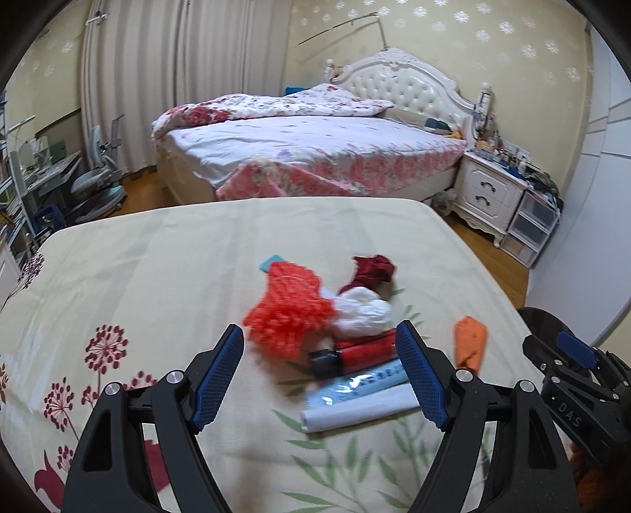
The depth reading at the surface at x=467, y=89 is 1354 millimeters.
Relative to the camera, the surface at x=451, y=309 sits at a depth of 214 millimeters.
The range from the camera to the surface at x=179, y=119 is 906 millimeters.
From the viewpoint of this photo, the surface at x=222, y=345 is 94 millimeters away.
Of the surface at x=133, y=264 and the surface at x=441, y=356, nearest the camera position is the surface at x=441, y=356.
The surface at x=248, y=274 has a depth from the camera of 234 millimeters.
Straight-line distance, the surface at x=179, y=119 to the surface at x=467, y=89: 2149 millimeters.
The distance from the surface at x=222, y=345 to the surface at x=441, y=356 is 91 millimeters.
